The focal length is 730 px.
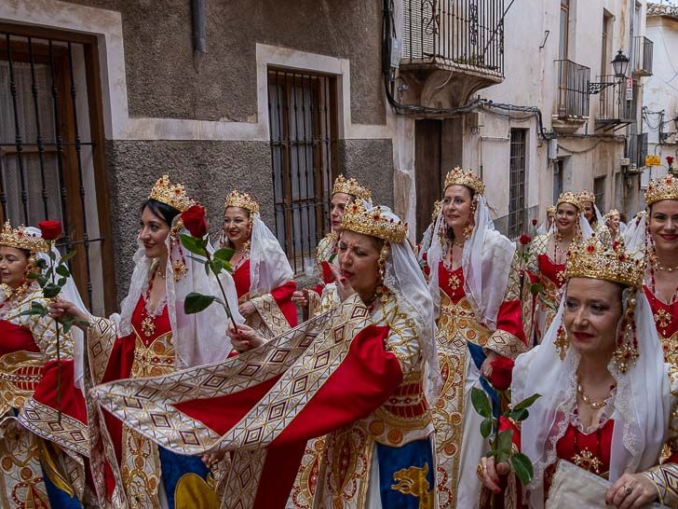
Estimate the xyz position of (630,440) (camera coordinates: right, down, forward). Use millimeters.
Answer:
(1018, 650, 2474)

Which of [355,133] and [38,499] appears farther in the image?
[355,133]

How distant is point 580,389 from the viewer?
273 cm

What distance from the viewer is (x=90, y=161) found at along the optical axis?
19.5 feet

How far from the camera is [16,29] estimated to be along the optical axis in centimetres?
521

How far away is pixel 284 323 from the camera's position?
5.68 m

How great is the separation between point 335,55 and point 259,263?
12.4 ft

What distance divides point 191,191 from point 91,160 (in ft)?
3.18

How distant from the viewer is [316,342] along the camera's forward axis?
10.4 ft

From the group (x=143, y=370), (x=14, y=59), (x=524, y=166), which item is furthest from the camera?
(x=524, y=166)

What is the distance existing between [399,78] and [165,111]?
4.64 m

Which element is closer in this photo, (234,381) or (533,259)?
(234,381)

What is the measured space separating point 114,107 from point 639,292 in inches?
175

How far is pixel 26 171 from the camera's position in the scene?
5521 millimetres

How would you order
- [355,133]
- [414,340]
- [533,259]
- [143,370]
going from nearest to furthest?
[414,340] → [143,370] → [533,259] → [355,133]

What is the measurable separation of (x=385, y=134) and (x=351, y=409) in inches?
281

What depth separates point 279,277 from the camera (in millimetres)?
5875

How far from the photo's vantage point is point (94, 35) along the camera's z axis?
5745 mm

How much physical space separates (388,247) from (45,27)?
3.43m

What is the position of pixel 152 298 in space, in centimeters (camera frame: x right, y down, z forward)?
(-102, 24, 412)

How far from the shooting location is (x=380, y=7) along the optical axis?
31.1 ft

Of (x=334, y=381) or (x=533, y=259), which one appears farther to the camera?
(x=533, y=259)

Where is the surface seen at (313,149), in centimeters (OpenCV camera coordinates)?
(-29, -124, 869)
